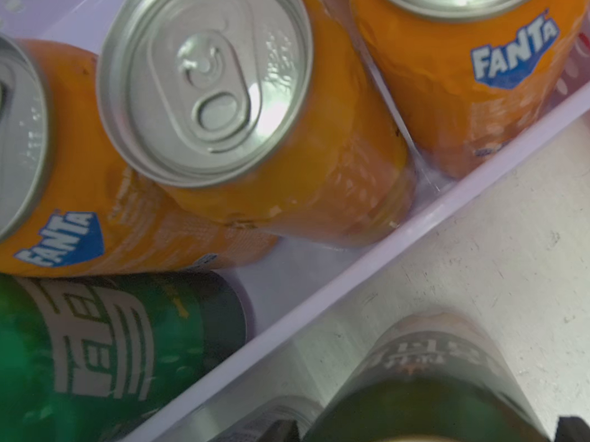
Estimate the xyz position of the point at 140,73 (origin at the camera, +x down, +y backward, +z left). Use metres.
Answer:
(-0.033, -0.102, 0.034)

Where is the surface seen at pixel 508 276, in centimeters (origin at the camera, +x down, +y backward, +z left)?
(2.6, -16.4, -10.4)

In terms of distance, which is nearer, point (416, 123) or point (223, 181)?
point (223, 181)

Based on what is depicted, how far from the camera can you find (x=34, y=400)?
125 millimetres

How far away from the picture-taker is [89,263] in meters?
0.130

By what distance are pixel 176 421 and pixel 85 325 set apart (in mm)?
39

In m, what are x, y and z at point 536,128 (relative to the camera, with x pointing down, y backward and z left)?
(-0.025, -0.093, -0.069)

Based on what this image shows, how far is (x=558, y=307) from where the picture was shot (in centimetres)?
15.3

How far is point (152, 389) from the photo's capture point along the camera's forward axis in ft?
0.515

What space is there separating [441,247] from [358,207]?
7.5cm

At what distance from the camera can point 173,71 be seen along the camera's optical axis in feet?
0.323

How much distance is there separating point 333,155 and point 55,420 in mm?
105

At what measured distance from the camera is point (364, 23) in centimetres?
9.1

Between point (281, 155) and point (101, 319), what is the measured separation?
89mm

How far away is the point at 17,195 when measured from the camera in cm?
11.4

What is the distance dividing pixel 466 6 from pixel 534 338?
151 millimetres

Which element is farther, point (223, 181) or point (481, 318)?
point (481, 318)

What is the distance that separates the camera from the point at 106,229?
0.402 feet

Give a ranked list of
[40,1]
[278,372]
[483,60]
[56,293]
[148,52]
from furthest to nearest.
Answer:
1. [40,1]
2. [278,372]
3. [56,293]
4. [148,52]
5. [483,60]

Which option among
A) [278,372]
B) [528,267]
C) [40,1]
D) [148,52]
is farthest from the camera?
[40,1]

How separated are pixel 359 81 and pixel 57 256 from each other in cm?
9.2

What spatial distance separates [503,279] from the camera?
16.5 cm

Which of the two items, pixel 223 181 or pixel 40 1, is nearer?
pixel 223 181
